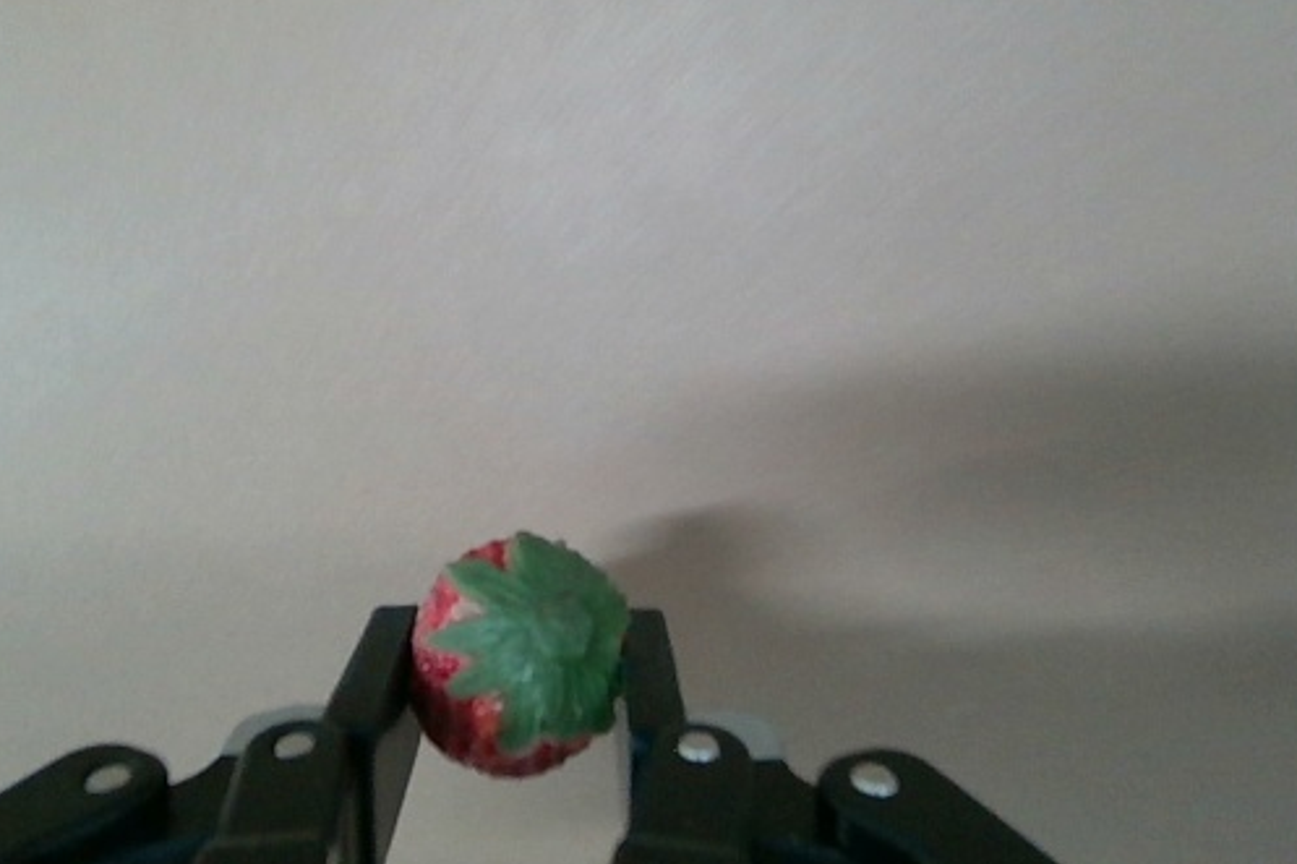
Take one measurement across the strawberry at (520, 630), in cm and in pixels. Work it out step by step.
Actual span ≈ 3.4 cm
Endpoints: (495, 776), (538, 535)
Span in pixels = √((538 − 495)² + (776 − 535)²) = 245 px
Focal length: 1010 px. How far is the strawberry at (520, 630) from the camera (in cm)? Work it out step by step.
Depth = focal length × actual span ÷ span in pixels = 1010 × 3.4 ÷ 245 = 14.0 cm
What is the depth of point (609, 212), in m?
0.206
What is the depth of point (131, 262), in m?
0.238
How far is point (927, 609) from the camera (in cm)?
19.1
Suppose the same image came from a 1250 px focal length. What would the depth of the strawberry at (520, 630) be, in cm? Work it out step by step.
Depth = focal length × actual span ÷ span in pixels = 1250 × 3.4 ÷ 245 = 17.3 cm
